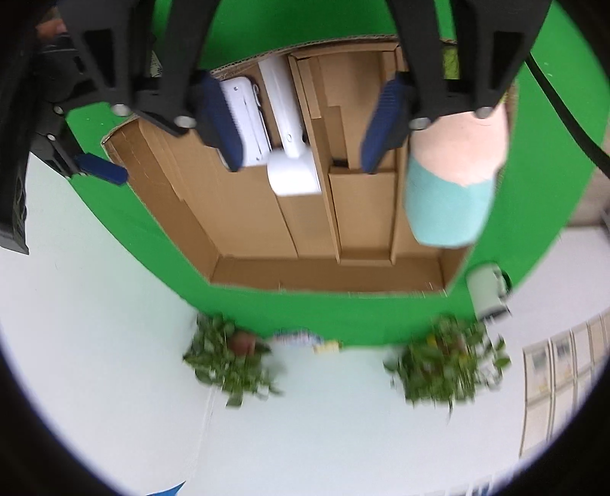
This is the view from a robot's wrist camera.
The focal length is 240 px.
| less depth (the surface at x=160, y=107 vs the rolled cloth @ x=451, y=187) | surface at x=160, y=107 |
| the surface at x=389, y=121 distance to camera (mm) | 76 |
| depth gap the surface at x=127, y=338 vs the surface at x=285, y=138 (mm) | 335 |
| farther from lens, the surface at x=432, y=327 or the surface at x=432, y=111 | surface at x=432, y=327 |
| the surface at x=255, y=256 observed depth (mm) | 461 |
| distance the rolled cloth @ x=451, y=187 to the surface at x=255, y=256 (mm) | 383 |
